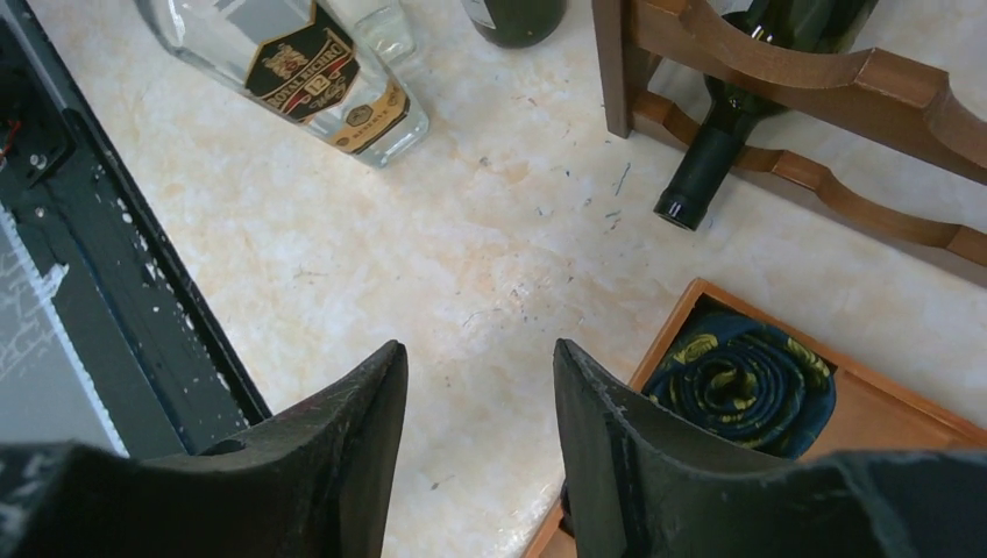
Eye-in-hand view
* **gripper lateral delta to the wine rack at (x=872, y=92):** 14.4 cm to the right
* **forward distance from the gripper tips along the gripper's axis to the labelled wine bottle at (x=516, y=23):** 27.8 cm
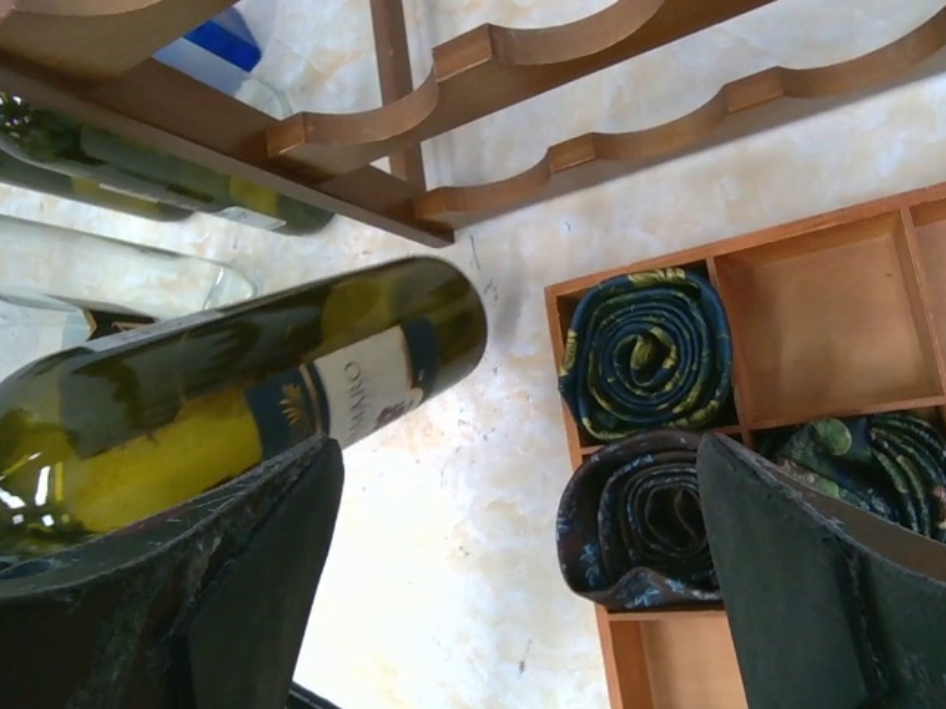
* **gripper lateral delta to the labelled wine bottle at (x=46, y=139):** 23.8 cm to the left
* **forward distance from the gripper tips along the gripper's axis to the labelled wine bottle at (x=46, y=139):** 20.5 cm
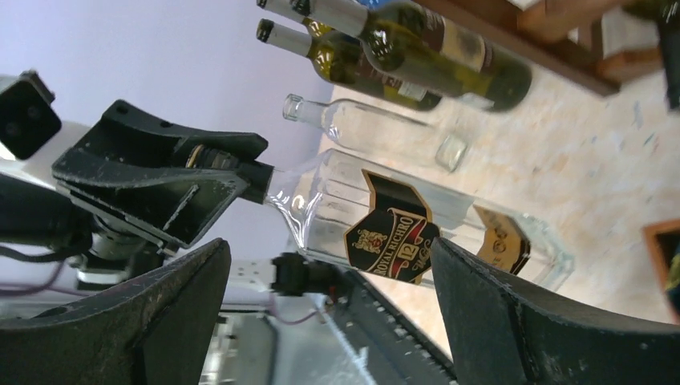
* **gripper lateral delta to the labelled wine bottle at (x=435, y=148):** 14.9 cm to the right
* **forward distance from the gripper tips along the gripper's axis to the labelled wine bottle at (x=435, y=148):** 31.0 cm
